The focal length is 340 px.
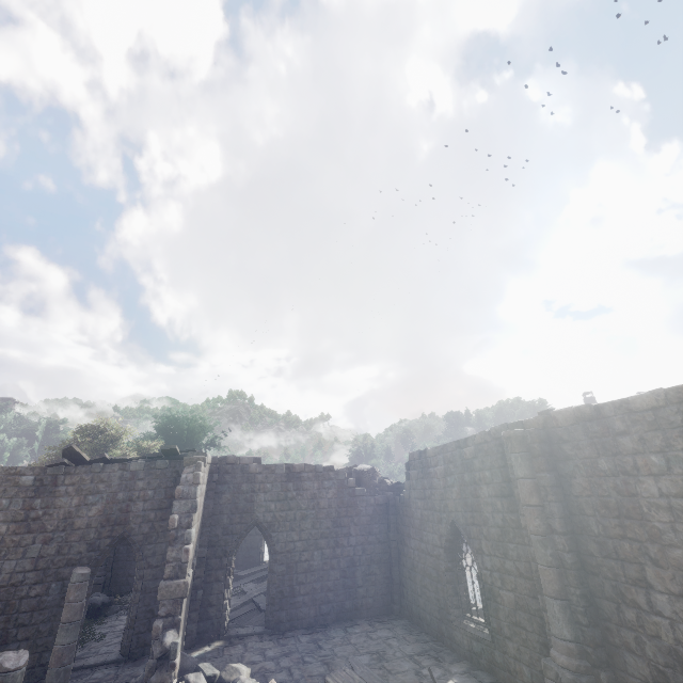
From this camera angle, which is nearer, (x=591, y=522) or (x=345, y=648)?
(x=591, y=522)

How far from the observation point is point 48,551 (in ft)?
42.8

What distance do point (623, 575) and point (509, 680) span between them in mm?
5473

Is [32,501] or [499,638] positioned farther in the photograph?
[32,501]

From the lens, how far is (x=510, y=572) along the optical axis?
10039 mm

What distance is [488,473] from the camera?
36.7 ft

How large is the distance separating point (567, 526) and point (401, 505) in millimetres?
9210

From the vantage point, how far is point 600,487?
310 inches

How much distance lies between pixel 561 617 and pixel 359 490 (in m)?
10.3

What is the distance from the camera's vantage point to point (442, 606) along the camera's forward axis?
12852mm

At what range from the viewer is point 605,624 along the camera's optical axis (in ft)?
24.7

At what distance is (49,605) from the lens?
12445mm

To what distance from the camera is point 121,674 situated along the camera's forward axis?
1139 cm

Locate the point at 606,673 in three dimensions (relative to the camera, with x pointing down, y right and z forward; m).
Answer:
(7.07, 5.64, 7.26)

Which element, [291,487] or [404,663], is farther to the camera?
[291,487]

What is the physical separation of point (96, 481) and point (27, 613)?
14.7 ft

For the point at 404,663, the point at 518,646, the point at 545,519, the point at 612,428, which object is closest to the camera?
the point at 612,428

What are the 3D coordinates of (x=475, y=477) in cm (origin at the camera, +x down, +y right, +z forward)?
(468, 460, 1173)

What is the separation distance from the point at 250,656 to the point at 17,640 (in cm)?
805

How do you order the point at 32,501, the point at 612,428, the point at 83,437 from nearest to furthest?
1. the point at 612,428
2. the point at 32,501
3. the point at 83,437

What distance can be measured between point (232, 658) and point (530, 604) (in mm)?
10224

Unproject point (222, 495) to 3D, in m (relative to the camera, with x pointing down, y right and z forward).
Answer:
(6.97, -5.38, 15.45)

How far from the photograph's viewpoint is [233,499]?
50.9 ft
